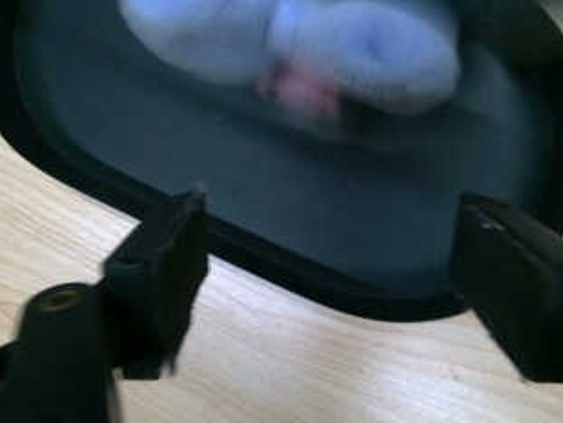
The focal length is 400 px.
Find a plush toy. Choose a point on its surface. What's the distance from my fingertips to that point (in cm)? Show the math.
Where the fingertips would meet: at (327, 227), depth ~ 11.2 cm
Plush toy: at (312, 46), depth ~ 19.5 cm
Ahead = object depth - fingertip depth = 19.5 - 11.2 = 8.3 cm
Right of the fingertips ~ -0.1 cm
Down from the fingertips ~ -8.4 cm
Distance = sqrt(ahead**2 + right**2 + down**2) = sqrt(8.3**2 + (-0.1)**2 + (-8.4)**2) = 11.8 cm
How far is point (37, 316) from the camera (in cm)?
6.3
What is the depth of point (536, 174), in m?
0.18
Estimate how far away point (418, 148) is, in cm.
19.3
